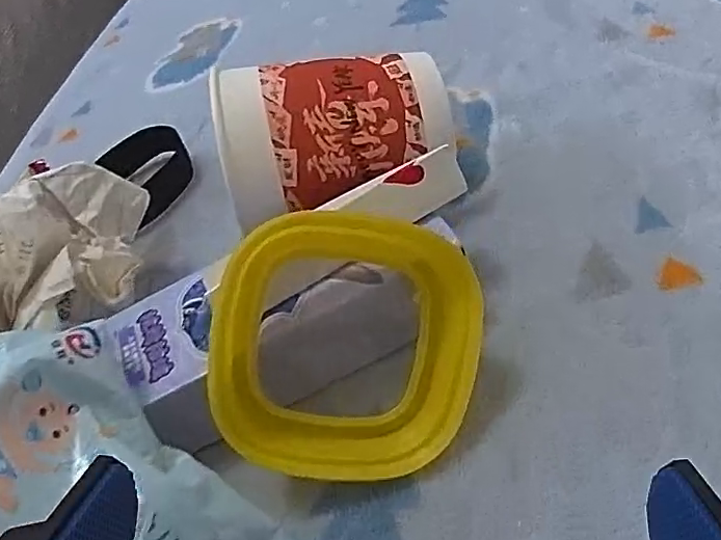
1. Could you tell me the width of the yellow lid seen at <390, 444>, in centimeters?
7.3 cm, roughly.
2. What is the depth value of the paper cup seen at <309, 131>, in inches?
The depth is 8.1 in.
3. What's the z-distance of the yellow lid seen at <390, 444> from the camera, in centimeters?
18.3 cm from the camera.
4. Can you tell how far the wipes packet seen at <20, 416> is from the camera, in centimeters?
Around 14.4 cm.
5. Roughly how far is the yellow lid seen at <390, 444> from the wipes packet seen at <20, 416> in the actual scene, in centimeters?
Somewhere around 10.5 cm.
